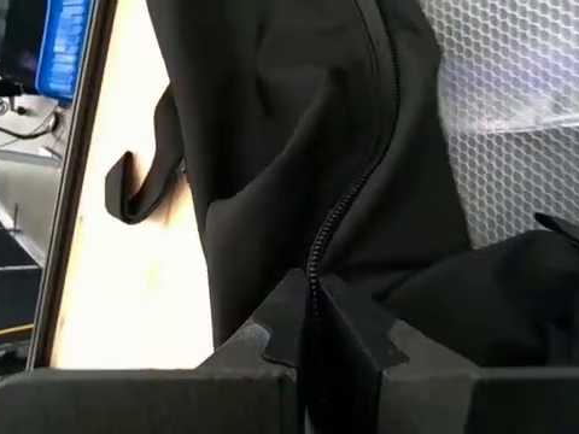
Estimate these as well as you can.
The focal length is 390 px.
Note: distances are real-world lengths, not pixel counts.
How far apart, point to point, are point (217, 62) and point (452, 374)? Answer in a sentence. I'd say 21.3 centimeters.
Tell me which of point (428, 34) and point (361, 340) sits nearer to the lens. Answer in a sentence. Point (361, 340) is nearer the lens.
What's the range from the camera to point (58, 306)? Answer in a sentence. I'd say 48.9 centimeters.
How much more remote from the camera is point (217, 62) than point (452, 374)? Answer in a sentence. Point (217, 62) sits 17.7 centimeters further back.
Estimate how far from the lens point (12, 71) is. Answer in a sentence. Its depth is about 217.1 centimeters.
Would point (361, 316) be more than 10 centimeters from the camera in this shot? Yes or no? no
